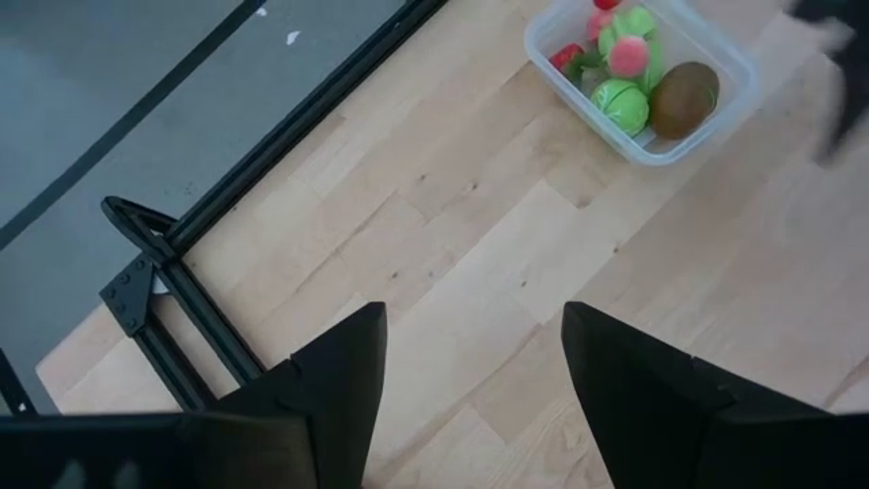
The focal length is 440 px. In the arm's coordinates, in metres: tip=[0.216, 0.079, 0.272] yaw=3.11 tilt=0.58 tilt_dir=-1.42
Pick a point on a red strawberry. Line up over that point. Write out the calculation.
Red strawberry: pixel (566, 57)
Spot straight below the gripper: (489, 342)
Offset right in the image ≈ 0.076 m
Offset up in the image ≈ 0.252 m
Image right, in the arm's axes = (cos(yaw), sin(yaw)) = (cos(3.11), sin(3.11)) = (-1.000, 0.032)
Image up, in the arm's axes = (-sin(yaw), cos(yaw)) = (-0.032, -1.000)
Move = offset right × image right + offset up × image up = 0.076 × (-1.000, 0.032) + 0.252 × (-0.032, -1.000) = (-0.084, -0.250) m
Target = tip + move = (0.216, 0.079) + (-0.084, -0.250) = (0.132, -0.171) m
Distance to move = √((-0.084)² + (-0.250)²) = 0.264 m
Lined up before the move (within 0.02 m)? 0.264 ≥ 0.02, so no
